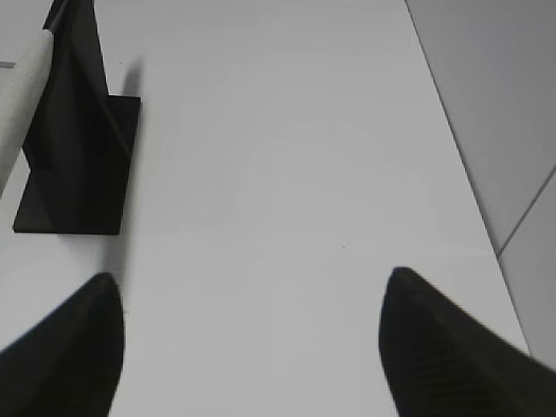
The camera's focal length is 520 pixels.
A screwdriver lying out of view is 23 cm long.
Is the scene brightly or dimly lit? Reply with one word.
Brightly
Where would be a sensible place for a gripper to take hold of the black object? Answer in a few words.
By its upright part
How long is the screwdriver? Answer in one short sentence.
The screwdriver is 23 cm long.
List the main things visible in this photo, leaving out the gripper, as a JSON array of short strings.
["black object with a flat base", "white rod-like object", "white surface", "grey area"]
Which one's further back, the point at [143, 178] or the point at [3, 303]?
the point at [143, 178]
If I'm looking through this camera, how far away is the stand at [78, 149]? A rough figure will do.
around 38 centimeters
